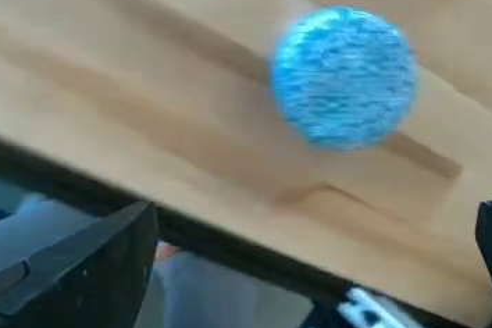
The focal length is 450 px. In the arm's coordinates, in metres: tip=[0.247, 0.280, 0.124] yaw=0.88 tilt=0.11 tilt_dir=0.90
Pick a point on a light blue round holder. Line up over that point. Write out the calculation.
Light blue round holder: pixel (343, 77)
Spot straight below the gripper: (287, 109)
Gap right in the image ≈ 0.024 m
Gap up in the image ≈ 0.013 m
Image right, in the arm's axes = (cos(yaw), sin(yaw)) = (cos(0.88), sin(0.88)) = (0.637, 0.771)
Image up, in the arm's axes = (-sin(yaw), cos(yaw)) = (-0.771, 0.637)
Move = gap right * image right + gap up * image up = 0.024 * (0.637, 0.771) + 0.013 * (-0.771, 0.637) = (0.005, 0.027) m
Target = tip + move = (0.247, 0.280) + (0.005, 0.027) = (0.252, 0.307) m
Length of the move = sqrt(0.005^2 + 0.027^2) = 0.027 m
Lined up to begin with (within 0.02 m)? 0.027 >= 0.02, so no
